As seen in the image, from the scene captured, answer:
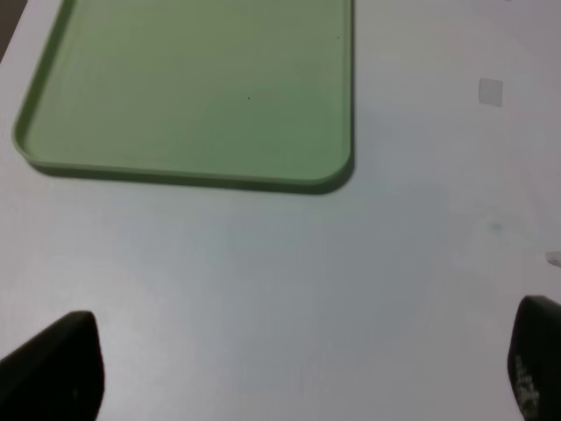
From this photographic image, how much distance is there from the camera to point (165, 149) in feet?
1.400

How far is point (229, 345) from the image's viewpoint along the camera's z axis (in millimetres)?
354

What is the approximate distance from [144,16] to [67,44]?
0.073m

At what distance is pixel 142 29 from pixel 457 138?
295 millimetres

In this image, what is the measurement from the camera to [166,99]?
17.78 inches

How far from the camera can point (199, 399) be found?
1.105 feet

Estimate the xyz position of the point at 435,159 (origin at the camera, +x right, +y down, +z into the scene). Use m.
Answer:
(0.126, -0.039, 0.434)

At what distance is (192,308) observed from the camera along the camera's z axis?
0.366m

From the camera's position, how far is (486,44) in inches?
19.64

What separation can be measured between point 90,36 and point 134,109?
0.096 meters

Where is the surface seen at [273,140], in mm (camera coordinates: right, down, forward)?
(-5, -54, 434)

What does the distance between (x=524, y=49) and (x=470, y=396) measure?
324mm

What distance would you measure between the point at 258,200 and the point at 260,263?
0.173 feet

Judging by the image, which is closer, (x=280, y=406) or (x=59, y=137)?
(x=280, y=406)

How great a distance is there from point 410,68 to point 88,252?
314 mm

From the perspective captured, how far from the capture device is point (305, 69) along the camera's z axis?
18.59 inches

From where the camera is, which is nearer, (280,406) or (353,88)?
(280,406)

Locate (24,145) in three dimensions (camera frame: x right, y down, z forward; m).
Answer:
(-0.200, -0.049, 0.424)

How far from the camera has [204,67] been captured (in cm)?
47.0

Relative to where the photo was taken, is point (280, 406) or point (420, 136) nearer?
point (280, 406)

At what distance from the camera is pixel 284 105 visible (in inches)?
17.78
